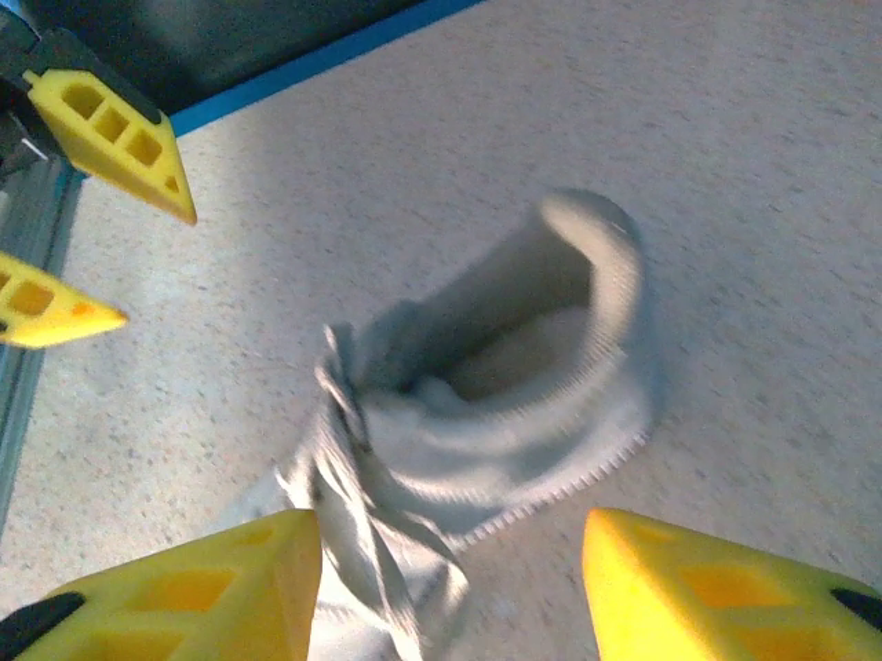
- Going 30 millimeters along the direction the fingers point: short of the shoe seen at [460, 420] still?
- Yes
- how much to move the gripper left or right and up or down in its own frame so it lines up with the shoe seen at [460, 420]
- 4 millimeters to the right, then 25 millimeters down
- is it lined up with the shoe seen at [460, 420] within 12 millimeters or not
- No
